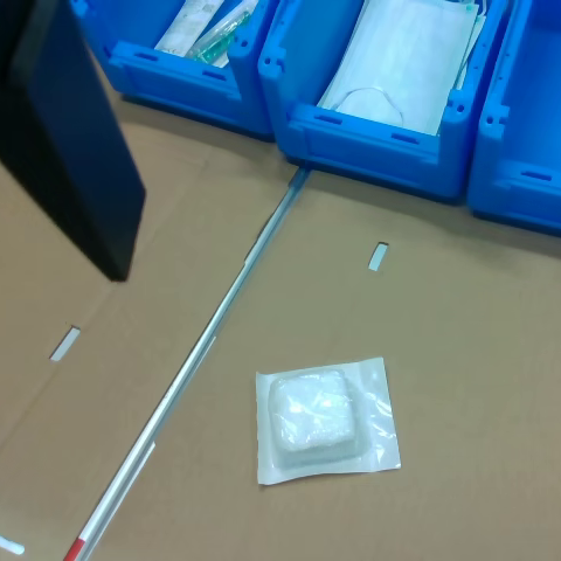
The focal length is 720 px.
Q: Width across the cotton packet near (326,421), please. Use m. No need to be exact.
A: I'd estimate 0.08 metres.
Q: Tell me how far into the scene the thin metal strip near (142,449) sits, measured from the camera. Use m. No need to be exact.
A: Around 0.44 metres.
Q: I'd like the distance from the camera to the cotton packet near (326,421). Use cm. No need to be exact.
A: Somewhere near 43 centimetres.
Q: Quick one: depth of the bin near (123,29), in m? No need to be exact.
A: I'd estimate 0.59 metres.
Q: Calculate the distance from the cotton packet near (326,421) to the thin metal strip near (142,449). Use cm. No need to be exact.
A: Just about 12 centimetres.
